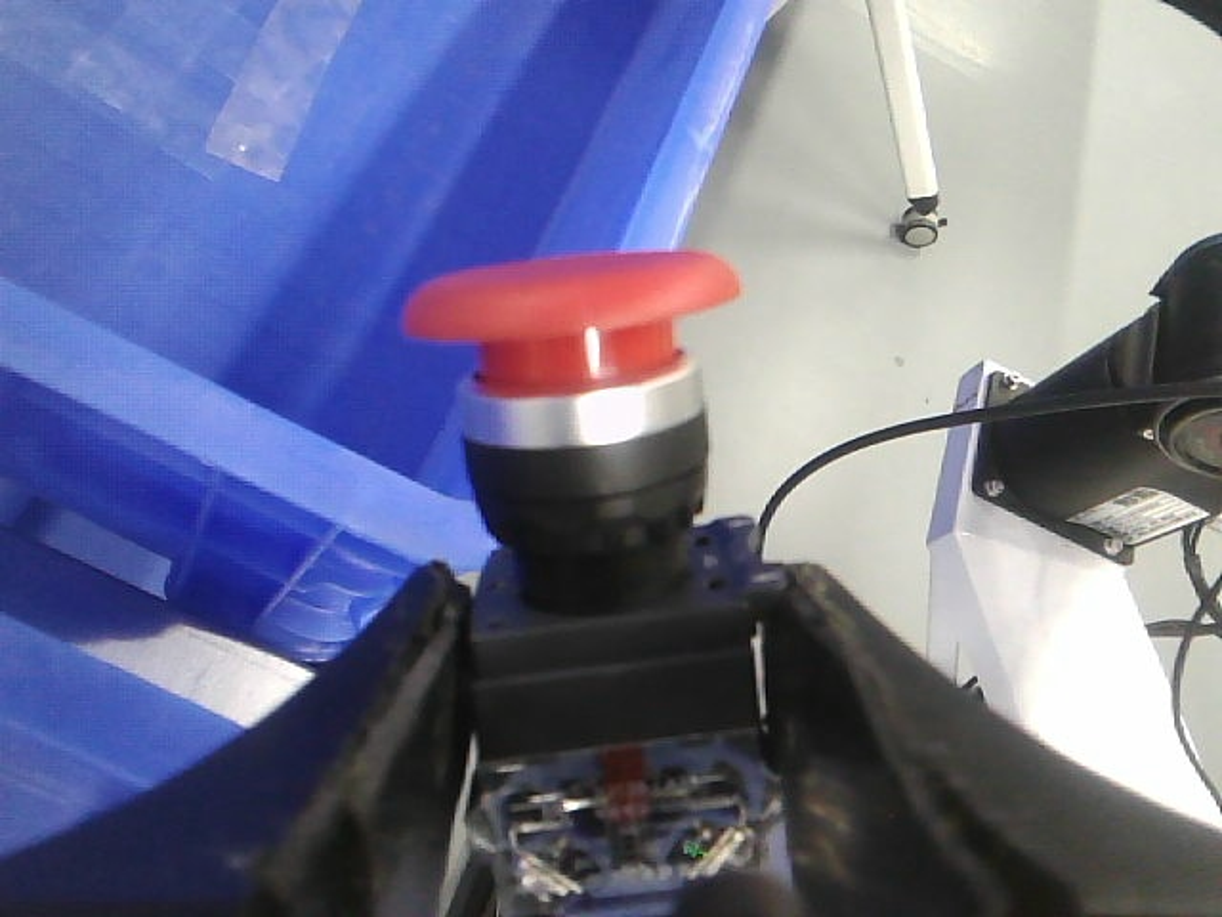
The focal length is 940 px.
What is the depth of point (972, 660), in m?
0.391
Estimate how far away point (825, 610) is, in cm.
9.8
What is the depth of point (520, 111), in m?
0.436
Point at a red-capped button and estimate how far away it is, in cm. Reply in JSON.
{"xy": [575, 323], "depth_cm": 9.6}
